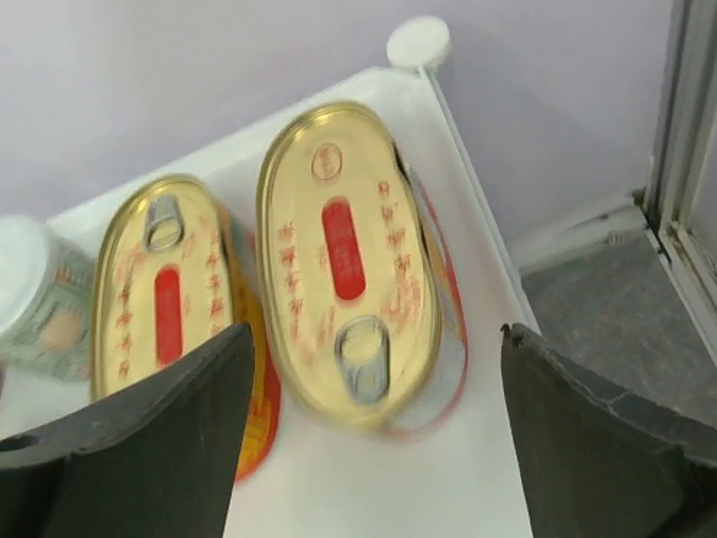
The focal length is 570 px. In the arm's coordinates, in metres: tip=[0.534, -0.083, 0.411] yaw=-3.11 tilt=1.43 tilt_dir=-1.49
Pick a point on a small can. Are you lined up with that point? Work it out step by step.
Small can: at (358, 280)
Where the gripper would land, going straight down: (449, 428)
Error right in the image: about -0.023 m
Error up in the image: about 0.049 m
Image right, in the arm's axes = (cos(yaw), sin(yaw)) = (cos(-3.11), sin(-3.11)) = (-1.000, -0.032)
Image up, in the arm's axes = (-sin(yaw), cos(yaw)) = (0.032, -1.000)
Move = error right * image right + error up * image up = -0.023 * (-1.000, -0.032) + 0.049 * (0.032, -1.000) = (0.025, -0.048) m
New position = tip + move = (0.534, -0.083) + (0.025, -0.048) = (0.559, -0.131) m
Distance to move = sqrt(0.025^2 + (-0.048)^2) = 0.054 m
Lined up (within 0.02 m)? 0.054 >= 0.02, so no
